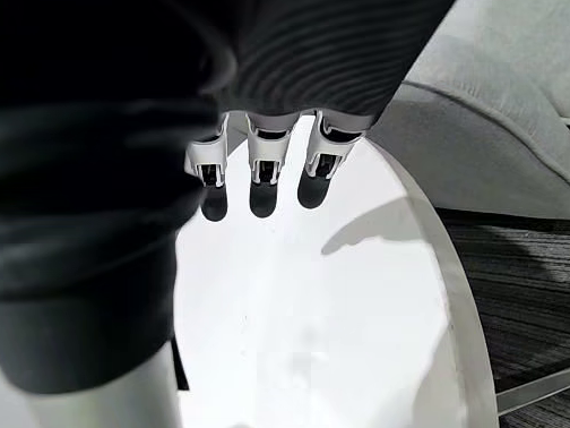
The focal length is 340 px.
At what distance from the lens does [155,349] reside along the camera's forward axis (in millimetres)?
58

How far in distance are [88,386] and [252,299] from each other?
0.902 ft

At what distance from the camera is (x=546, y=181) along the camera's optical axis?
1.293ft

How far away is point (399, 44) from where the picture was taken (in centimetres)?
6.9

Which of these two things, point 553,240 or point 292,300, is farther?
point 553,240

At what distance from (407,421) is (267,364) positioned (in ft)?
0.472

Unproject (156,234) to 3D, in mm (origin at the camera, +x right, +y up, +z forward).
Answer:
(-20, -3, 52)

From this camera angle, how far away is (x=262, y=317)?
0.300m

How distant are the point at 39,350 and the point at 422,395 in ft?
0.501

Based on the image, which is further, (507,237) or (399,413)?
(507,237)

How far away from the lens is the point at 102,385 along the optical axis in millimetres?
52

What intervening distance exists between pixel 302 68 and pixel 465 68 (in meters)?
0.301

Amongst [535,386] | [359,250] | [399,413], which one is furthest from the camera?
[535,386]

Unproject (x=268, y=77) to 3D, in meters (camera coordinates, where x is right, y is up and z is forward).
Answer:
(-0.004, 0.026, 0.069)

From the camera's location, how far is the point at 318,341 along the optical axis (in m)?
0.230

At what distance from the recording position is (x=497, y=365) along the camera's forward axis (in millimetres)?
648

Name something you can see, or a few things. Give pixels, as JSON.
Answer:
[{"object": "tabletop", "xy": [347, 328]}]

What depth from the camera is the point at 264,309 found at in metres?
0.301
